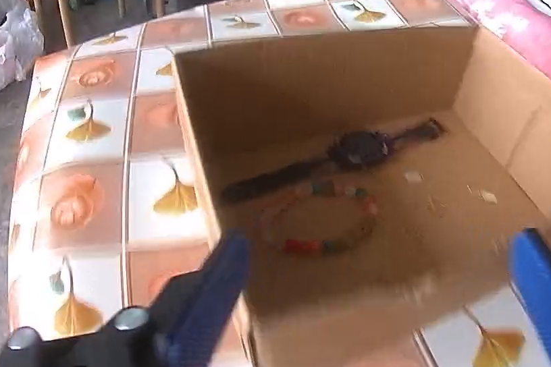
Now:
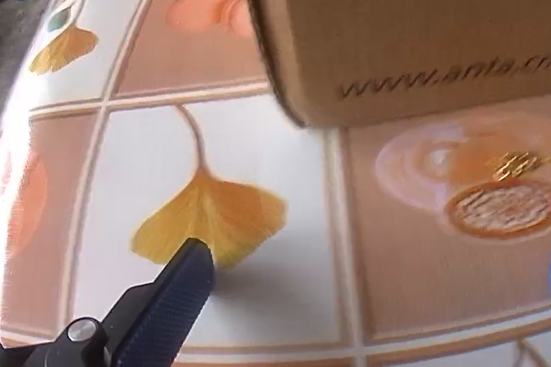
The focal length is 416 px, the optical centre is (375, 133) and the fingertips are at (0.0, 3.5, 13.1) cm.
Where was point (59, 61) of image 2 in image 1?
[76, 327]
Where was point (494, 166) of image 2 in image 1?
out of view
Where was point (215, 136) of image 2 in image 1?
out of view
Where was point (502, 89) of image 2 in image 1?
[370, 344]
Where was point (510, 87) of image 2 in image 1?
[375, 341]
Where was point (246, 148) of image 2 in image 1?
out of view
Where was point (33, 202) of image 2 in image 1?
out of view
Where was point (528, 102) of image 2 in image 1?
[386, 348]
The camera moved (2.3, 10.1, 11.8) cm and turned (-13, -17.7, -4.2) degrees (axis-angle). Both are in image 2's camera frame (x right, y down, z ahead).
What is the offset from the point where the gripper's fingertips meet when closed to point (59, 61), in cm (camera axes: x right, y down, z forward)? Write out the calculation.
In image 1: (76, 327)
Lens distortion: too large to triangulate
Depth by eye ~ 16.2 cm
Right of the camera ~ -15.9 cm
Down from the camera ~ -3.6 cm
Offset = (right, down, depth) - fingertips = (-15.9, -3.6, 16.2) - (0.0, 3.5, 13.1) = (-15.9, -7.1, 3.1) cm
If I closed now, would that point be between the fingertips? no
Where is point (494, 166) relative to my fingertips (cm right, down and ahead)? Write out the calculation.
In image 1: out of view, so can't triangulate
Depth by eye ~ 13.4 cm
Right of the camera = (x - centre x) * depth / focal length = (494 - 375) * 13.4 / 416 = 3.8 cm
Down from the camera = (y - centre y) * depth / focal length = (166 - 133) * 13.4 / 416 = 1.1 cm
Offset = (right, down, depth) - fingertips = (3.8, 1.1, 13.4) - (0.0, 3.5, 13.1) = (3.8, -2.4, 0.3) cm
If I closed now, would that point be between the fingertips? no
